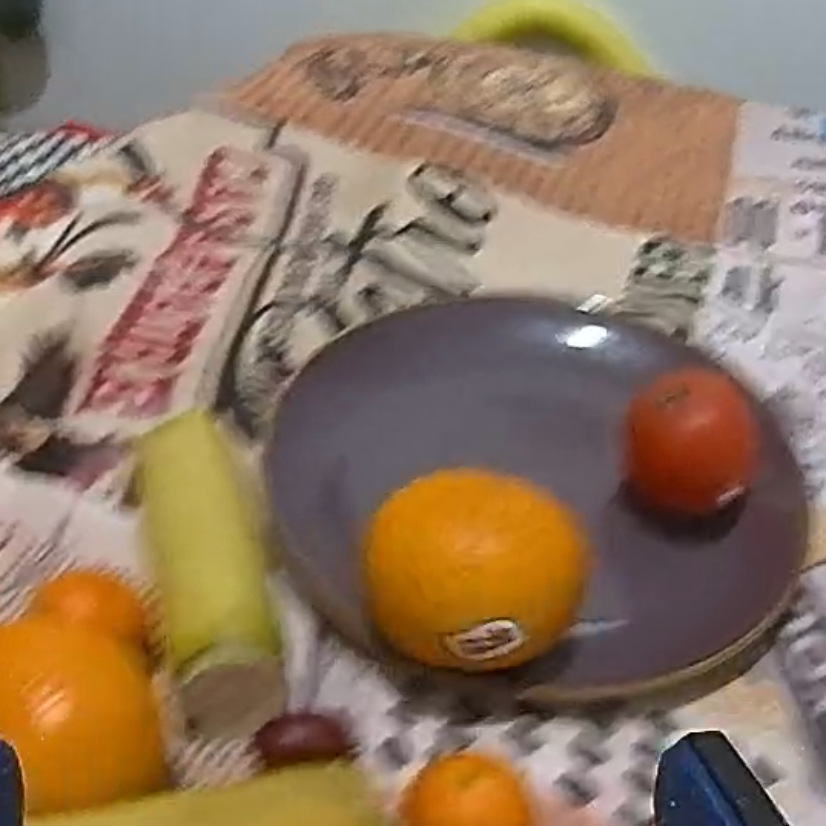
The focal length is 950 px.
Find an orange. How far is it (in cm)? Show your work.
Location: (476, 564)
Edges: (363, 570), (587, 570)
Apparent size = 587 − 363 = 224 px
Actual size ≈ 6.0 cm
Distance from the camera = focal length × actual size / apparent size = 950 × 6.0 / 224 = 25.4 cm
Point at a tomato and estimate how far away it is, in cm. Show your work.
Location: (688, 426)
Edges: (690, 367), (690, 518)
Apparent size = 518 − 367 = 151 px
Actual size ≈ 5.0 cm
Distance from the camera = focal length × actual size / apparent size = 950 × 5.0 / 151 = 31.5 cm
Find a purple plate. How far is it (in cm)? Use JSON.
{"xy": [501, 384], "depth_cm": 36.5}
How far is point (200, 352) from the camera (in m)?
0.383
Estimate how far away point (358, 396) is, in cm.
35.2
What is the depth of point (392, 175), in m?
0.534
